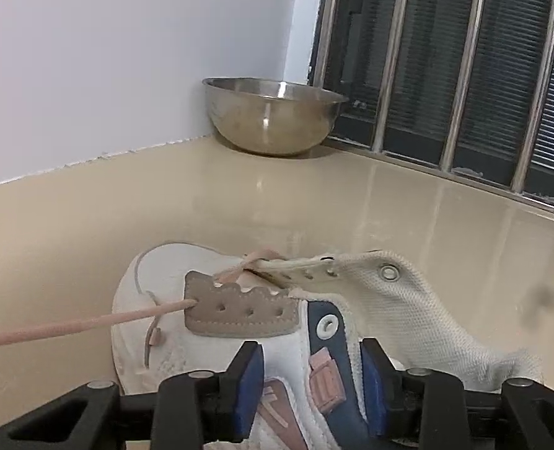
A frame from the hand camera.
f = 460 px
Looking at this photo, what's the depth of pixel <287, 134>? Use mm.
644 mm
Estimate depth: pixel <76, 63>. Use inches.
19.5 in
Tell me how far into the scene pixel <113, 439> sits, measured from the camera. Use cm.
7.8 cm
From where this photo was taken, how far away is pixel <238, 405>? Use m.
0.095 m
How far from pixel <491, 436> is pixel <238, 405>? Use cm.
5.5 cm
